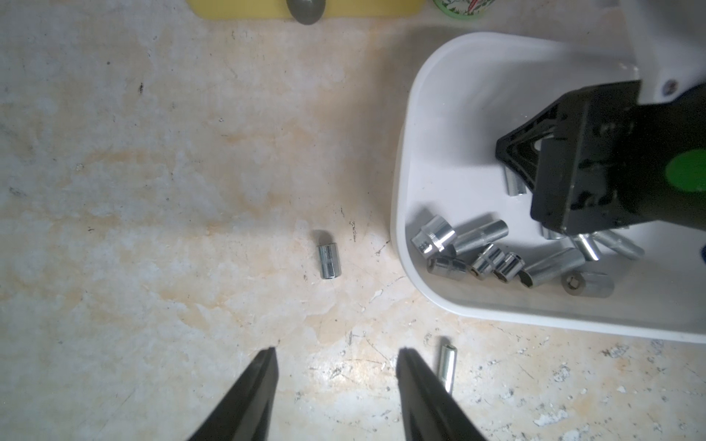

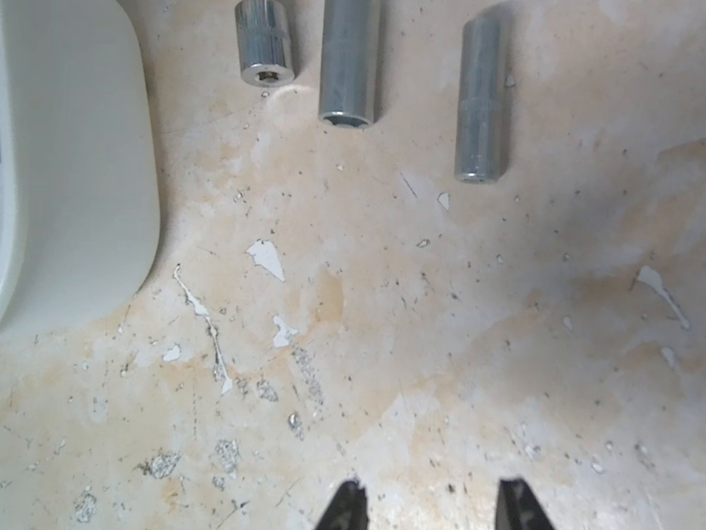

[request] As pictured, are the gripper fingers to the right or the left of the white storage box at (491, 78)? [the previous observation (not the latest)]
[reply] left
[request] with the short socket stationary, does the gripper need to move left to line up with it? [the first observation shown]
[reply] no
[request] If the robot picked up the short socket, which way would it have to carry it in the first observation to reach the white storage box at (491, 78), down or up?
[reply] up
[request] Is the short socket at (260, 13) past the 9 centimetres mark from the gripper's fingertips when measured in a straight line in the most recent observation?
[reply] yes
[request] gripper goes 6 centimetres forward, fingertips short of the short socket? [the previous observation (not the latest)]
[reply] yes
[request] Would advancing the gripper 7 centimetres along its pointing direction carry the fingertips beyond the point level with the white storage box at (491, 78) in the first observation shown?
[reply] no
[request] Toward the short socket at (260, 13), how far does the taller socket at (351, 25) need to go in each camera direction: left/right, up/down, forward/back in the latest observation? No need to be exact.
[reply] 4 centimetres left, then 1 centimetre up, then 1 centimetre forward
